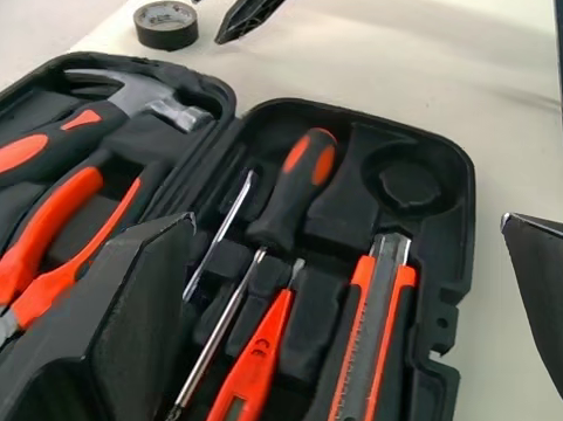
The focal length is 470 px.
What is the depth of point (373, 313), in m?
0.197
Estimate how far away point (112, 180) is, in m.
0.252
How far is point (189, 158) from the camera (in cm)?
24.9
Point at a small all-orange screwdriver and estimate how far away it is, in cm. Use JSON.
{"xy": [245, 378], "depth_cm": 17.9}
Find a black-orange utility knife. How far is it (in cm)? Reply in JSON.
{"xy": [368, 322], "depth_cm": 19.4}
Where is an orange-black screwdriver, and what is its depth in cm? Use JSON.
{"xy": [289, 187], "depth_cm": 24.0}
